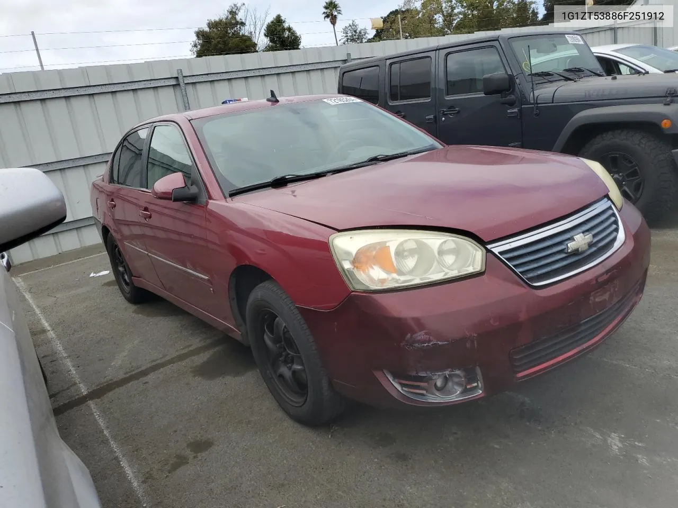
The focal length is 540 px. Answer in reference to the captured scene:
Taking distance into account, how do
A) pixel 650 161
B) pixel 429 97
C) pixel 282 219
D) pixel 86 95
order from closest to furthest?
pixel 282 219
pixel 650 161
pixel 429 97
pixel 86 95

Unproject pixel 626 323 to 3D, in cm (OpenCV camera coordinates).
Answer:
(167, 40, 317)

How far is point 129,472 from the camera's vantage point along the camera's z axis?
2.49 metres

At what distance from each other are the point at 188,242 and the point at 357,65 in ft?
15.0

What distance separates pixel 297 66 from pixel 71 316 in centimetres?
675

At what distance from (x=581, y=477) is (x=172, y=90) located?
334 inches

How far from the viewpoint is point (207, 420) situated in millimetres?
2826

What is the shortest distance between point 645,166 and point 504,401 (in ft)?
10.0

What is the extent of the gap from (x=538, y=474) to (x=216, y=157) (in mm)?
2189

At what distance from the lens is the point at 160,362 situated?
12.0ft

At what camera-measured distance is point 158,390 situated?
3250 mm

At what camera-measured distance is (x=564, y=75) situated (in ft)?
17.8

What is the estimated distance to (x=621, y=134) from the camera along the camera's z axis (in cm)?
470

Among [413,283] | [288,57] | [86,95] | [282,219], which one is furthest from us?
[288,57]

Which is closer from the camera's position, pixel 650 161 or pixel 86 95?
pixel 650 161

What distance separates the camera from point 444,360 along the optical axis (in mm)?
1902

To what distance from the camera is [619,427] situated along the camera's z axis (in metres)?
2.25

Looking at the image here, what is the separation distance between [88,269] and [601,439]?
6245 mm

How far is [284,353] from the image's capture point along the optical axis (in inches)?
103

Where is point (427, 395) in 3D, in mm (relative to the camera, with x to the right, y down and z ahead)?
(330, 526, 2027)

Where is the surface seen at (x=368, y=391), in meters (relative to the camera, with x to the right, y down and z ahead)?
(0.11, 0.53, 2.09)

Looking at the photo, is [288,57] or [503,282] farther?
[288,57]

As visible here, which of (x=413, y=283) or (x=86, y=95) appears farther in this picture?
(x=86, y=95)
